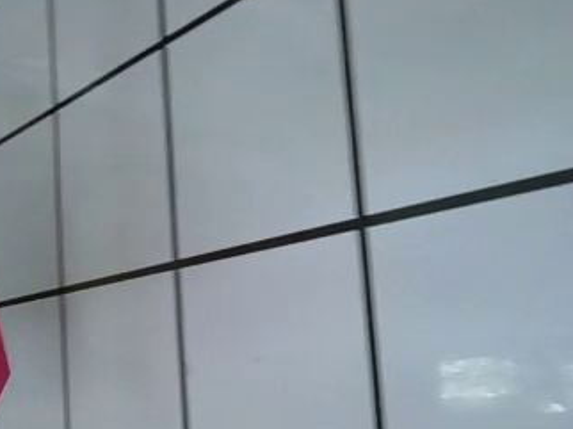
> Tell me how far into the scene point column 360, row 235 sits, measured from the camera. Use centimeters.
23.3 centimeters
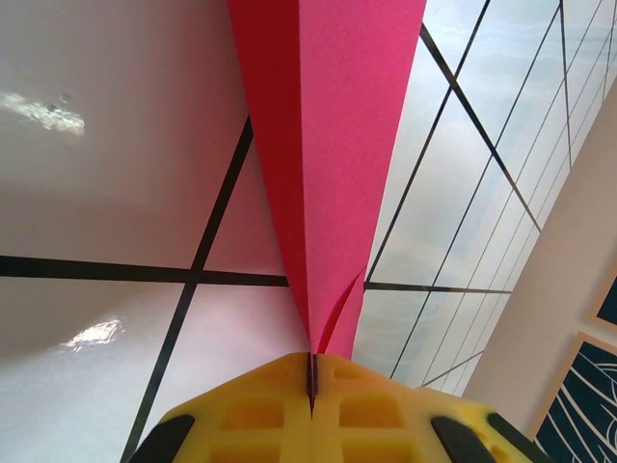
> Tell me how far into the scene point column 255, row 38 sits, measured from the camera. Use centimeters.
8.3 centimeters
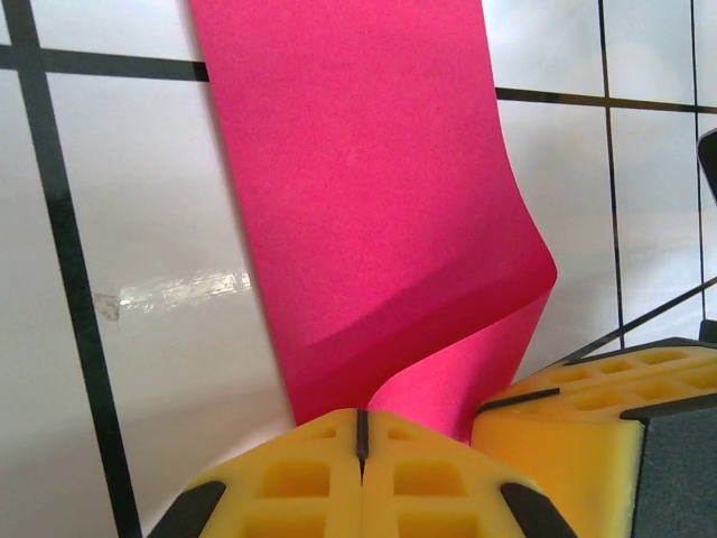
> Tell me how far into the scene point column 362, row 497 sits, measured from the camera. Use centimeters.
6.1 centimeters
